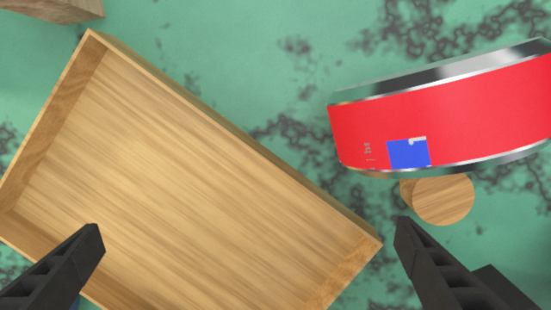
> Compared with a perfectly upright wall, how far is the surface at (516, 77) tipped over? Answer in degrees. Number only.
79
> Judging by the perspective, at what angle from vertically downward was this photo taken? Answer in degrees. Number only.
11
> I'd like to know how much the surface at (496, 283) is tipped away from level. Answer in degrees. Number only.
90
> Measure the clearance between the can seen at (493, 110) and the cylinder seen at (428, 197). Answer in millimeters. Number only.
15
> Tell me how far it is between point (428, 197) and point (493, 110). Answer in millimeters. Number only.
79
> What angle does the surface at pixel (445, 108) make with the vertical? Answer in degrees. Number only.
73
